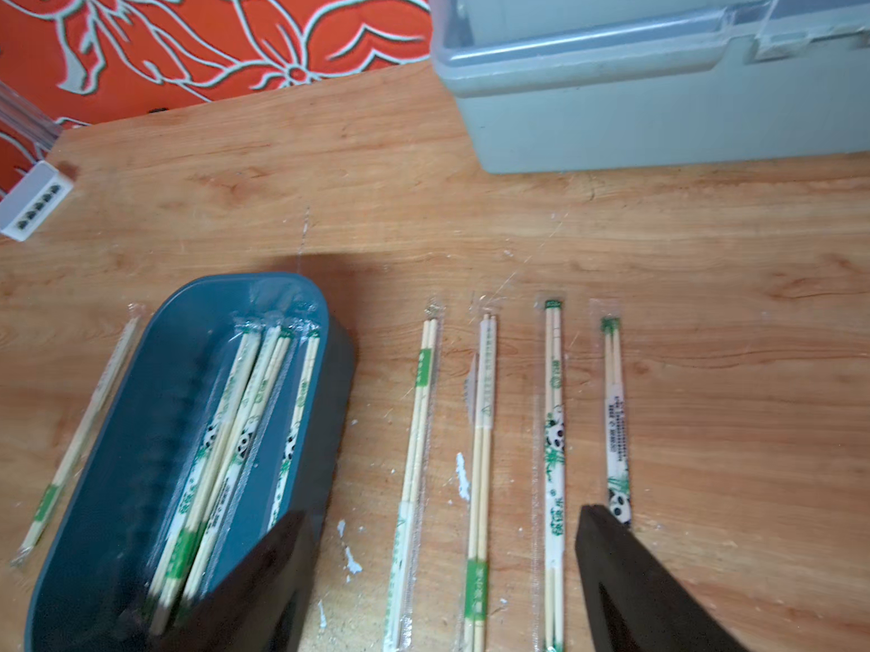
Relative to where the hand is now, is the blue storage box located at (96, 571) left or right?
Left.
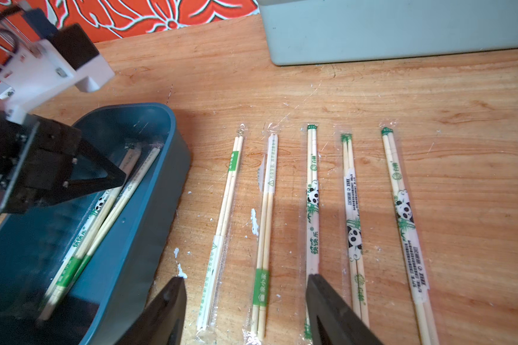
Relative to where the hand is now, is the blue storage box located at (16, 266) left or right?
Left.
